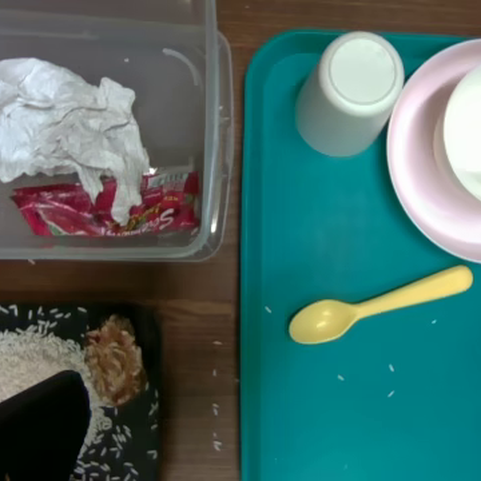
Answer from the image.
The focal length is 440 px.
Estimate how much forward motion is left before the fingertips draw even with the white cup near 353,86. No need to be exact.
0.22 meters
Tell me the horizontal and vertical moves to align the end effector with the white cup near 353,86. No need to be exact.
right: 0.04 meters / up: 0.04 meters
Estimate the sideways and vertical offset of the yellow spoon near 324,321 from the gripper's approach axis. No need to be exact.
right: 0.02 meters / down: 0.14 meters
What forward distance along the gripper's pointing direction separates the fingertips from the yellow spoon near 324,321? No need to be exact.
0.22 meters
